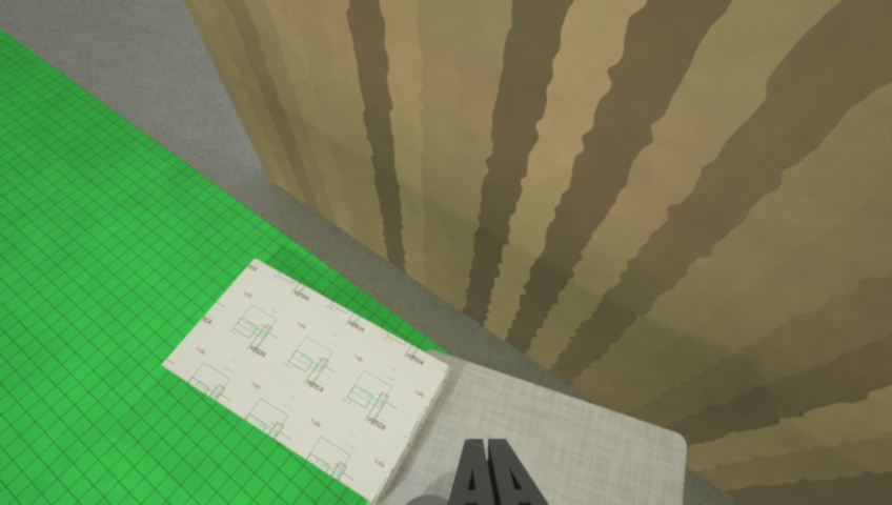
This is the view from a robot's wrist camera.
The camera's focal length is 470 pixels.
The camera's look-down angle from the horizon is 60°.
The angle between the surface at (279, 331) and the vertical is 90°.
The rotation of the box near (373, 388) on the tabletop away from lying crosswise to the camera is 29°.
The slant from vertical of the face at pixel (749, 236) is 0°.
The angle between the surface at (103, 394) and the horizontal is 0°.
